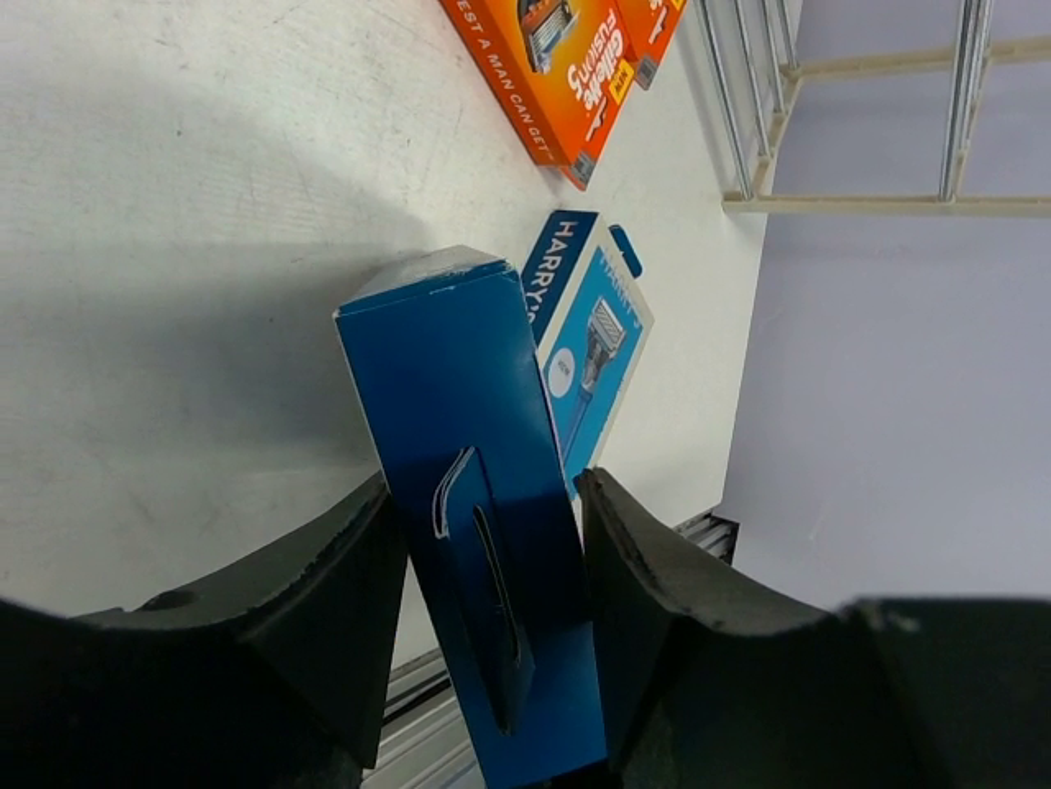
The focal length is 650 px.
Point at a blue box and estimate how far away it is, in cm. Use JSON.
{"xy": [436, 336], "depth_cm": 11.6}
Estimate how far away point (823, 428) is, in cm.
79.7
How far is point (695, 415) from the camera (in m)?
0.674
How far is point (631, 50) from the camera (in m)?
0.393
